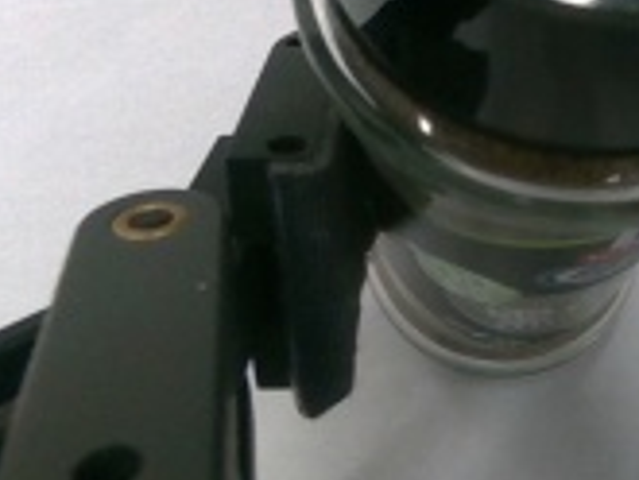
Seen from the camera, of point 300,261 and point 269,5 the further one is point 269,5.
Measured from the camera, the farther of point 176,330 and point 575,354 is point 575,354.
The straight-line distance between point 269,5 and point 5,21 is 4.6cm.
The depth of point 5,21 is 15.8cm.
The estimated distance from point 176,330 to point 300,261 is 1.9cm.
